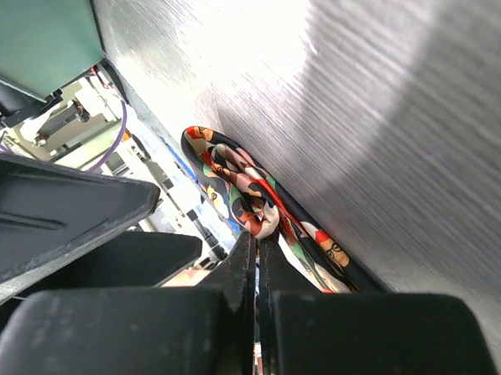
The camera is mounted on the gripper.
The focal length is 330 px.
Moving straight along its axis, the tool tip reaches the level of the fabric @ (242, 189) after 1.5 centimeters.
With respect to the gripper tips, the lateral displacement of the fabric is 0.8 centimeters left.
